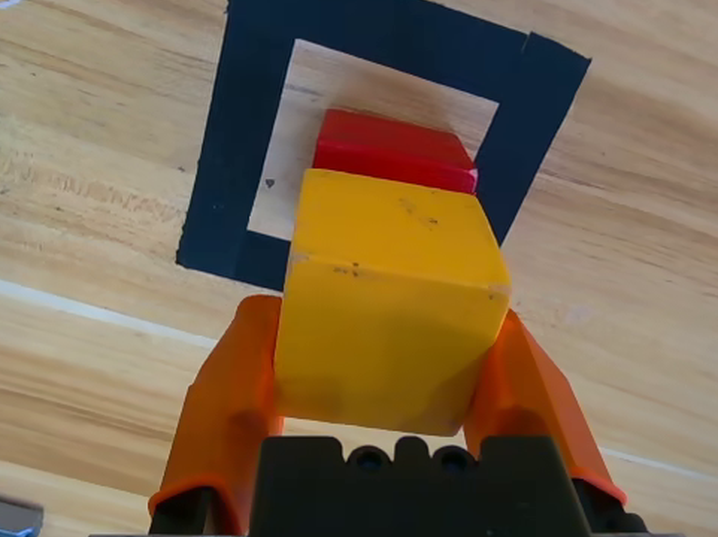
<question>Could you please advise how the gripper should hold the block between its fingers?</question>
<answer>Firmly, by its opposite sides</answer>
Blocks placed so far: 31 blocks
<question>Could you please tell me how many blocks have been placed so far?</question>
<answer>So far, 31 blocks have been placed.</answer>
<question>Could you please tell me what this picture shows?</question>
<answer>A gripper with orange fingers holds a yellow block near a red block, which sits inside a black outline on a wooden surface.</answer>
<question>how far between the yellow cube at (390, 299) and point (99, 90)</question>
<answer>4.8 inches</answer>
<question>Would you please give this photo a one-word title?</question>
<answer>Stacking</answer>
<question>hey which is further back, point (461, 254) or the red cube at (393, 148)</question>
<answer>the red cube at (393, 148)</answer>
